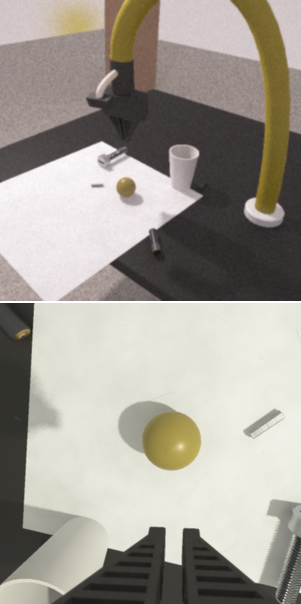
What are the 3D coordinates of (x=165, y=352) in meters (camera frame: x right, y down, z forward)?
(0.013, -0.087, 0.245)

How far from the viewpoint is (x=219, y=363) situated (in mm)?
241

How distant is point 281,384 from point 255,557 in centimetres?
17.9

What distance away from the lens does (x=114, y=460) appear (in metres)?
0.284

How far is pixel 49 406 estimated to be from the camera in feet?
0.904

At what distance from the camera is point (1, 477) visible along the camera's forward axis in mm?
308

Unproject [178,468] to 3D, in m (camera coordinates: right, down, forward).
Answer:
(0.024, 0.013, 0.235)

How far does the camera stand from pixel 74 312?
0.246 meters

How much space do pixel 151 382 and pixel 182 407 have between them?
0.035m

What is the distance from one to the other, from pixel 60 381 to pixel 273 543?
0.862ft

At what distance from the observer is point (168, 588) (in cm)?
32.5

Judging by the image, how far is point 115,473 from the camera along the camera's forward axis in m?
0.288

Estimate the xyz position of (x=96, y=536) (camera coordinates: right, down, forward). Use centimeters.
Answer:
(-5.3, 8.2, 28.7)

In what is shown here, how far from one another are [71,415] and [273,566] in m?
0.259

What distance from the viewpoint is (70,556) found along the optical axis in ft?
0.797

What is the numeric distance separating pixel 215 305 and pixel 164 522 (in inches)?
8.17

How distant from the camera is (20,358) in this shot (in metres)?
0.265

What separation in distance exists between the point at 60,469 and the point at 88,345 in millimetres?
124
